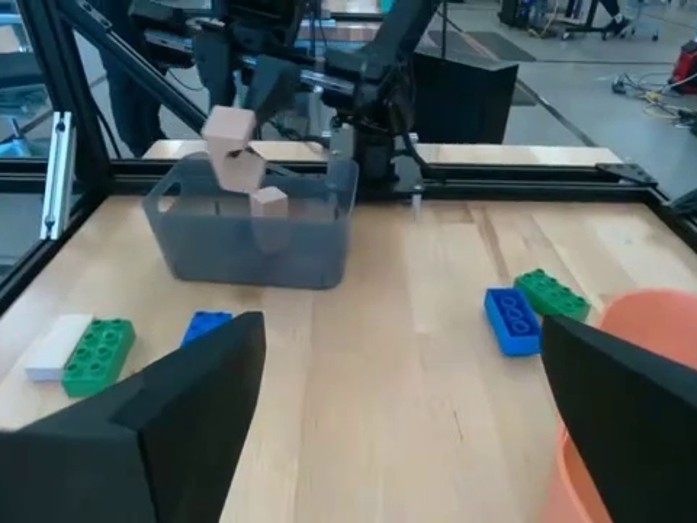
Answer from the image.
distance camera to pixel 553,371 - 10cm
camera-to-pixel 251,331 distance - 10cm
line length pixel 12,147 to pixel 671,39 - 573cm
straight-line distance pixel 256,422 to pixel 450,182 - 41cm
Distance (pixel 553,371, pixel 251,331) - 7cm
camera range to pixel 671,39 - 463cm
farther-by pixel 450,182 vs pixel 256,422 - 28cm
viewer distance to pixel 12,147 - 236cm
